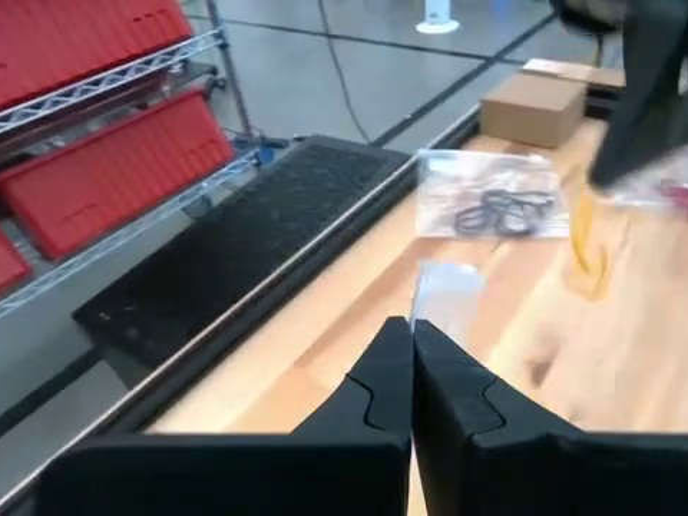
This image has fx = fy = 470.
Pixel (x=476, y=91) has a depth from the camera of 259.9 cm.
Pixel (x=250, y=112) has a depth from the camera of 276.2 cm.
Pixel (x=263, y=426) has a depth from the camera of 35.1 cm.
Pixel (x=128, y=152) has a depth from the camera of 117.1 cm.
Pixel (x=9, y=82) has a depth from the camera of 89.2 cm.
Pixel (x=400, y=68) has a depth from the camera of 299.5 cm.
